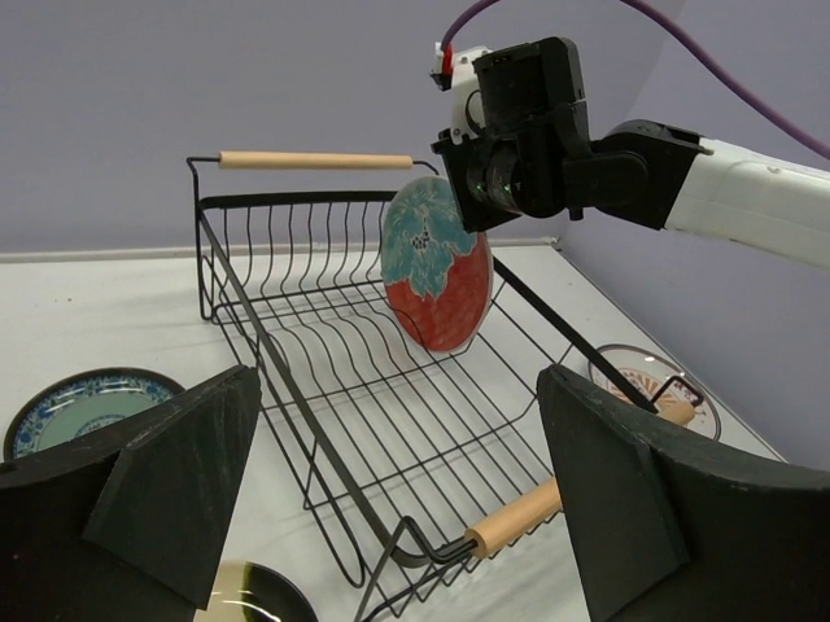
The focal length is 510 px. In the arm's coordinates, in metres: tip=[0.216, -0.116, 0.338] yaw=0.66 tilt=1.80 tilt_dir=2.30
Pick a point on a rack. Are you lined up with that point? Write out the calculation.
Rack: pixel (405, 441)
Spot straight below the gripper: below the picture
Offset right in the picture ≈ 0.083 m
Offset up in the picture ≈ 0.250 m
Picture right, in the arm's axes = (cos(yaw), sin(yaw)) = (cos(0.66), sin(0.66)) = (0.790, 0.613)
Picture up, in the arm's axes = (-sin(yaw), cos(yaw)) = (-0.613, 0.790)
Move = offset right × picture right + offset up × picture up = 0.083 × (0.790, 0.613) + 0.250 × (-0.613, 0.790) = (-0.088, 0.248) m
New position = tip + move = (0.216, -0.116) + (-0.088, 0.248) = (0.128, 0.132) m
Distance to move = √((-0.088)² + 0.248²) = 0.263 m
Lined up (within 0.02 m)? 0.263 ≥ 0.02, so no
